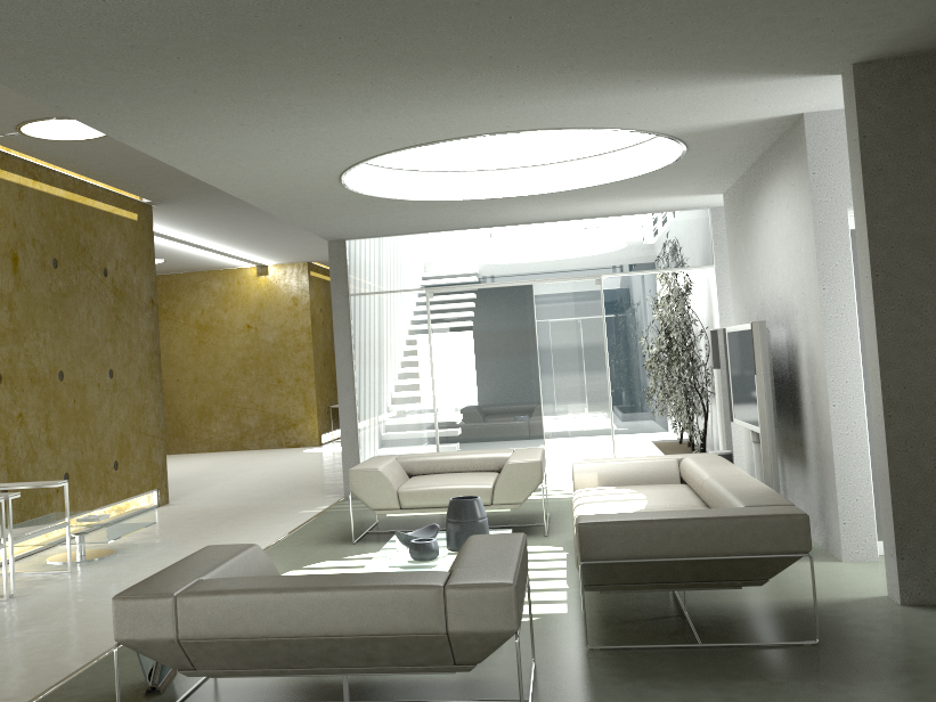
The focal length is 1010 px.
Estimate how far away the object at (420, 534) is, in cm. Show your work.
Endpoints: (397, 539), (439, 529)
True size ≈ 26.5 cm
Size in the image = √((439 - 397)² + (539 - 529)²) = 43 px
Distance = focal length × true size / size in the image = 1010 × 26.5 / 43 = 622.4 cm
